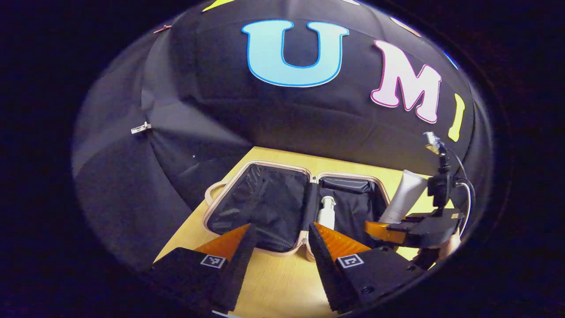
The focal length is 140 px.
- Work out how far the point at (280,135) is from the camera's viewpoint. In millimetres, please. Digits only.
= 559
- Depth of the point at (294,132) minus depth of the white pump bottle at (326,212), in millimetres? Digits only.
= 197
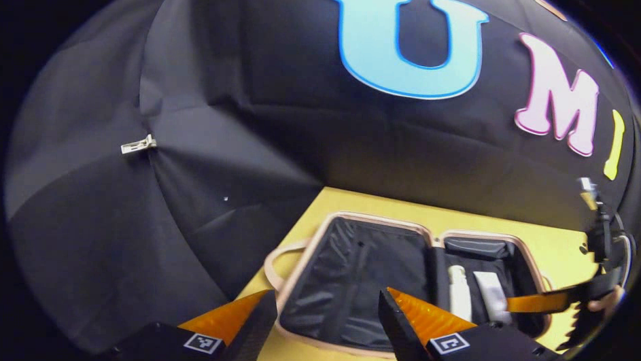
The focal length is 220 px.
- Work out how far the bottle at (457,291) is from the camera's viewpoint. In millimetres, please. Digits only.
= 268
- Depth of the point at (395,129) minus depth of the point at (397,63), in millimetres? Digits only.
= 108
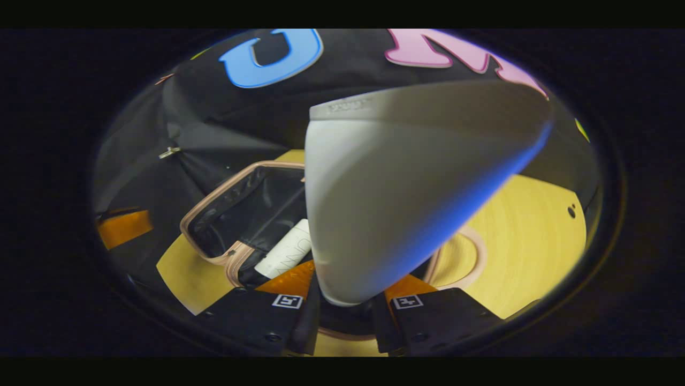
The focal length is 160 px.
- Work out how far the point at (295,307) is from the camera's viewpoint. In millimetres, please. Digits only.
= 62
